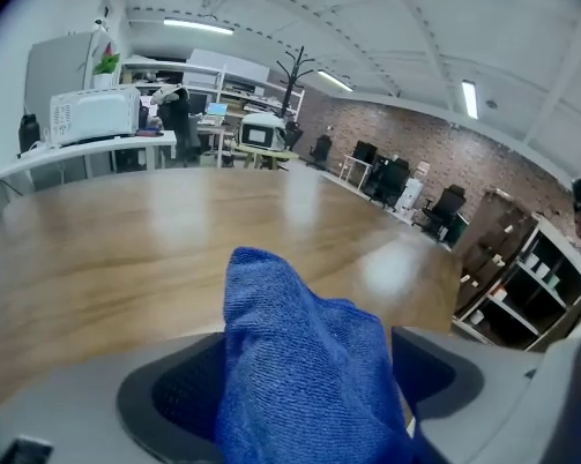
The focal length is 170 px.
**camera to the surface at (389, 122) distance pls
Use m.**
3.71

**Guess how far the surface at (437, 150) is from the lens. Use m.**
3.02

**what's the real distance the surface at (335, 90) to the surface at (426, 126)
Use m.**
2.89

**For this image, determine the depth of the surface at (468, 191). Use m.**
2.65

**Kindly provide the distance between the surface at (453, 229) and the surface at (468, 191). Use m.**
0.99

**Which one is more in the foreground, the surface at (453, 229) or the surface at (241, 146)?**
surface at (241, 146)

